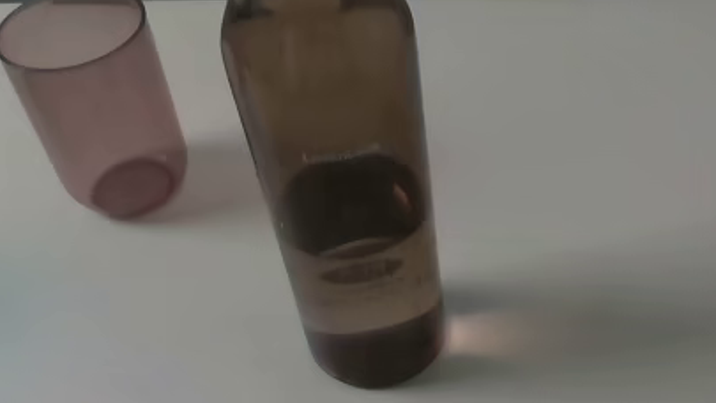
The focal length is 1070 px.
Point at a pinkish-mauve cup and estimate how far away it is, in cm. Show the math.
Pixel: (92, 101)
Opposite edges: (33, 125), (167, 85)
Size in the image = √((167 - 33)² + (125 - 85)²) = 140 px
True size ≈ 7.0 cm
Distance = focal length × true size / size in the image = 1070 × 7.0 / 140 = 53.5 cm
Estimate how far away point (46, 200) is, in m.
0.582
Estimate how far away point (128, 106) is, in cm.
53.8
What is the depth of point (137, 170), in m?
0.563
